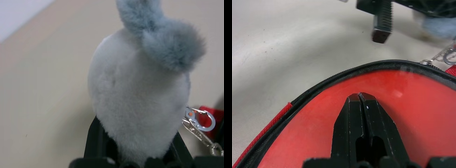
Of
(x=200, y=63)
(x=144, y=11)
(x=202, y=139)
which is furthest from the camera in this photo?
(x=200, y=63)

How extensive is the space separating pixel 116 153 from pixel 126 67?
4.0cm

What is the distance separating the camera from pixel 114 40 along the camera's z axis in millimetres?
71

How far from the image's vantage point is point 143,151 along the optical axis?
0.191ft

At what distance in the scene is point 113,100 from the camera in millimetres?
63

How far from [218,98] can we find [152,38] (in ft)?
0.38

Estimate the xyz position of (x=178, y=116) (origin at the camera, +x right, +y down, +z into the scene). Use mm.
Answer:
(29, 14, 60)

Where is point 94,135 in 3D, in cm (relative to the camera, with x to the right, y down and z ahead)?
(-0.8, 2.5, 6.6)

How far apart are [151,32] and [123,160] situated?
0.06 metres

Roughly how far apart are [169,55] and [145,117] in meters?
0.03

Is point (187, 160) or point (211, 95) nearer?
point (187, 160)

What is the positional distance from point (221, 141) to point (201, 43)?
9.1 centimetres

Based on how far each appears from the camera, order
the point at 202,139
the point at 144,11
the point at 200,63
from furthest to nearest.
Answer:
the point at 200,63
the point at 202,139
the point at 144,11

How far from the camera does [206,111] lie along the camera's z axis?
119 millimetres

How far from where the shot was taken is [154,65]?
0.182 ft

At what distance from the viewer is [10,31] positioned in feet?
1.38

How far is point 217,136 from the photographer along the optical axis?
10.7 cm

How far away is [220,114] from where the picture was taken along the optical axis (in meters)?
0.12

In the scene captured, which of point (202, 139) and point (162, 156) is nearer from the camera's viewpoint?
point (162, 156)

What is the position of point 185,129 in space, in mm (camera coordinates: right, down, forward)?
(66, 40, 122)

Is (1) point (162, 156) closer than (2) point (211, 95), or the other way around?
(1) point (162, 156)

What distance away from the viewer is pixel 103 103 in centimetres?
6.7
